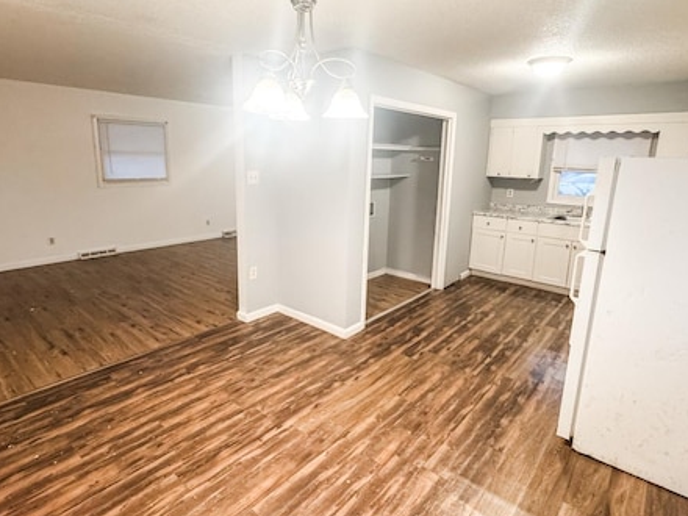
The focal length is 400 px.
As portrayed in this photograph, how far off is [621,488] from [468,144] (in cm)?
379

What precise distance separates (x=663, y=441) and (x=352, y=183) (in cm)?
254

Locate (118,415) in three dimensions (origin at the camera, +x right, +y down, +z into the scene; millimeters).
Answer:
(-1422, 977, 2555)

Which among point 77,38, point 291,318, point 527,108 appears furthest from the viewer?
point 527,108

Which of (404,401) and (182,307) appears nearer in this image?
(404,401)

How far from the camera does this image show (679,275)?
193 centimetres

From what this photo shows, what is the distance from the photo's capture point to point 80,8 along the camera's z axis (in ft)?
7.88

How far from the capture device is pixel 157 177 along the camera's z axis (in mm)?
6649

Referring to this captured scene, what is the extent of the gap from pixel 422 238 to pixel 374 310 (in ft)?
4.66

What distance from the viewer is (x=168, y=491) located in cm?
200

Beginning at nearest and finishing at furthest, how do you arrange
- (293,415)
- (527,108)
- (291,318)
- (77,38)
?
(293,415)
(77,38)
(291,318)
(527,108)

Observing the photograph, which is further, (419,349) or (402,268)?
(402,268)

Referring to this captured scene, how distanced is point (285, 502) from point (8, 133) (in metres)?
5.81

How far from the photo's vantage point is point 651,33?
2.57 m

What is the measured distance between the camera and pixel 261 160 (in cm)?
370

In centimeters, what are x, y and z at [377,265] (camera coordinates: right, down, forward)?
(47, 7, 554)

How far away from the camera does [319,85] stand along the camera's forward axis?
11.0 feet

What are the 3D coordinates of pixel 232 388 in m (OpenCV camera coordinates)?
(-0.79, 0.91, 2.86)

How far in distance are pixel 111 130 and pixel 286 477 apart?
19.7ft

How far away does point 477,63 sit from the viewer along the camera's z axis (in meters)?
3.47

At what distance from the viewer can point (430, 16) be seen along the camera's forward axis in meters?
2.37

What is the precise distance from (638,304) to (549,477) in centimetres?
102

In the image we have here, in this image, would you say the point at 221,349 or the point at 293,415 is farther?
the point at 221,349
